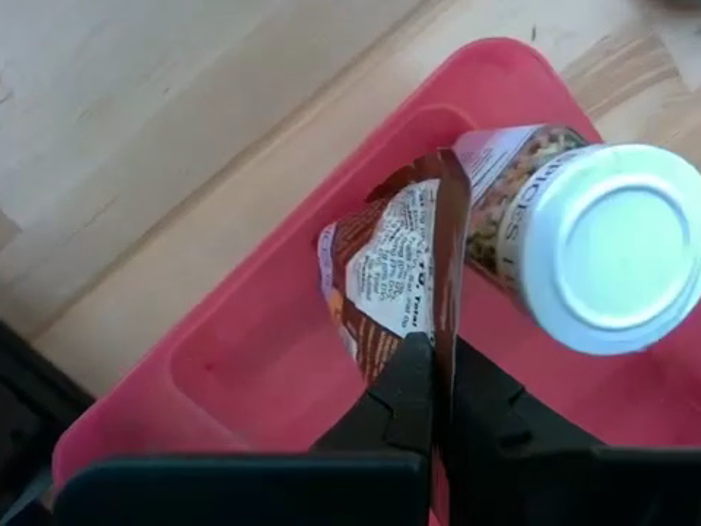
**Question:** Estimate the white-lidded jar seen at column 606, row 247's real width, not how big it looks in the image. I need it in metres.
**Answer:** Approximately 0.042 metres.

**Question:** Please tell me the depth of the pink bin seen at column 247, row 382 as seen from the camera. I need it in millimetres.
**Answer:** The camera is 208 millimetres from the pink bin seen at column 247, row 382.

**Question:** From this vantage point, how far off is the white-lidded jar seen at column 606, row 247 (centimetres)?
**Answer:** The camera is 9.3 centimetres from the white-lidded jar seen at column 606, row 247.

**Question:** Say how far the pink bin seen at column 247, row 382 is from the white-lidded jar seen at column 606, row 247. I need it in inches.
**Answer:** roughly 6.4 inches

